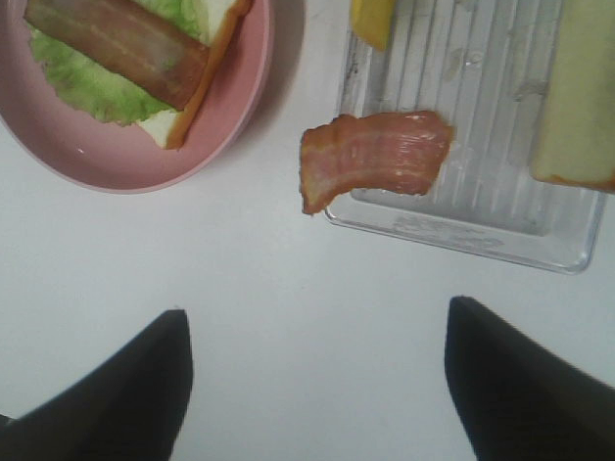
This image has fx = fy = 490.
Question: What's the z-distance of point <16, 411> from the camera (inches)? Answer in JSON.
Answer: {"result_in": 16.0}

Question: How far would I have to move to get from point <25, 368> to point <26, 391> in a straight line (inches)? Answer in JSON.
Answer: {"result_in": 0.8}

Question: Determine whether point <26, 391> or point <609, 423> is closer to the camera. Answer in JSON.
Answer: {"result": "point <609, 423>"}

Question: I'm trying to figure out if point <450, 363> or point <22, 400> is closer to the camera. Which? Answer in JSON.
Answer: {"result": "point <450, 363>"}

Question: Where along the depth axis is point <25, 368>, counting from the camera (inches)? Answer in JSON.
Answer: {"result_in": 15.5}

